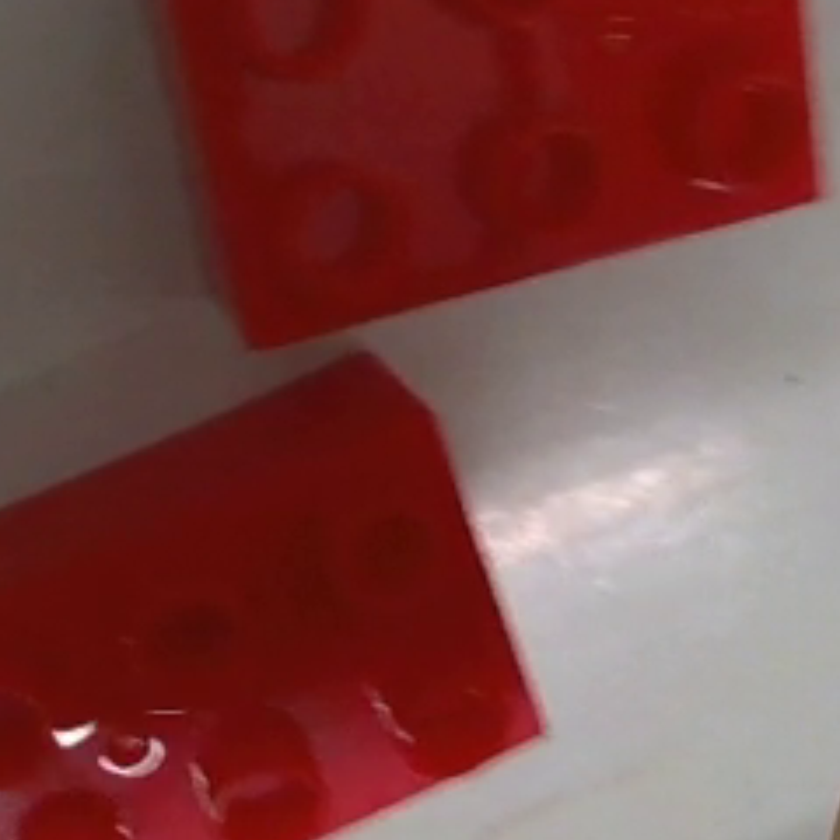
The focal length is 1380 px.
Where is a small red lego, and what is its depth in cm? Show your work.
Position in the image: (470, 71)
Edge pixels: (190, 135), (800, 8)
Size in pixels = √((800 - 190)² + (135 - 8)²) = 623 px
Real size ≈ 4.7 cm
Distance from the camera = focal length · real size / size in pixels = 1380 · 4.7 / 623 = 10.4 cm
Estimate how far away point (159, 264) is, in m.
0.118
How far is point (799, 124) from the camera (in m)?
0.105
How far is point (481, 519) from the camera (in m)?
0.131
